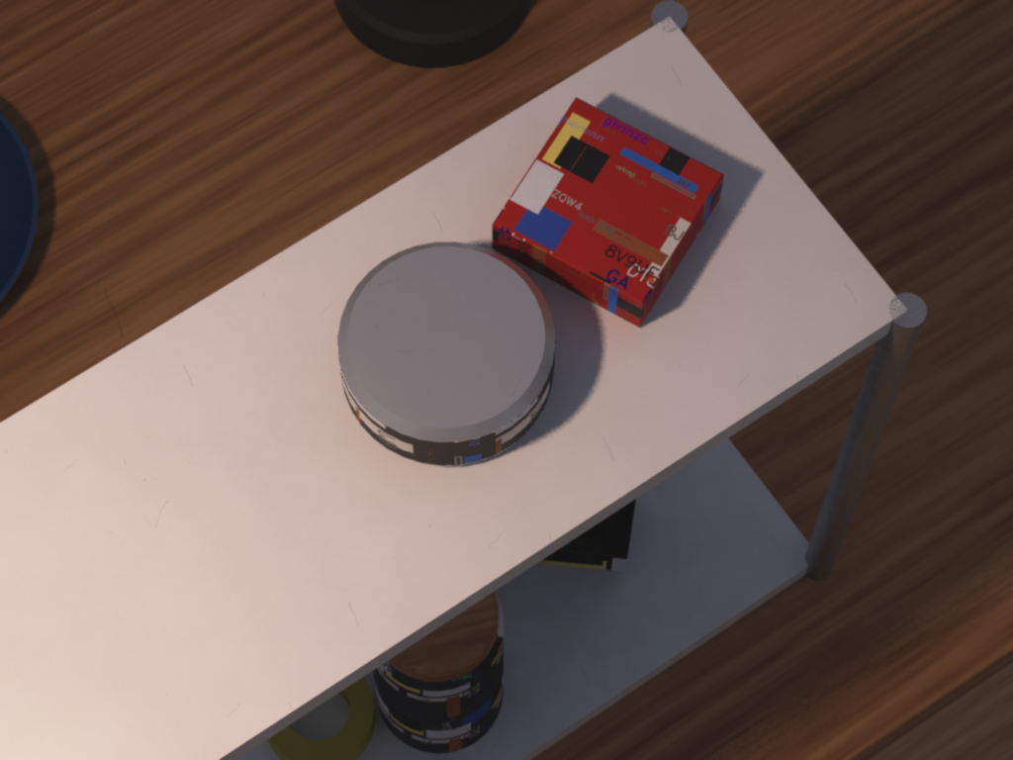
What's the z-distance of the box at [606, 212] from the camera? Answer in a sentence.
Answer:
It's about 109 cm away.
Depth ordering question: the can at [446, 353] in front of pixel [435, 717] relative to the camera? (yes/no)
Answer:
Yes
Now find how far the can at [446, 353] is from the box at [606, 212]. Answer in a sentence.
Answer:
My estimate is 9 cm.
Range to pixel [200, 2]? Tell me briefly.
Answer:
153 cm.
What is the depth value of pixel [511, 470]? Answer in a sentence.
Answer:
It's roughly 107 cm from the lens.
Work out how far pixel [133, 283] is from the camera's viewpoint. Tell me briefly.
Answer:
Depth: 146 cm.
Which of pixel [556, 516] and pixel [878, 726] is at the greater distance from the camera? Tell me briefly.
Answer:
Pixel [878, 726], I'd say.
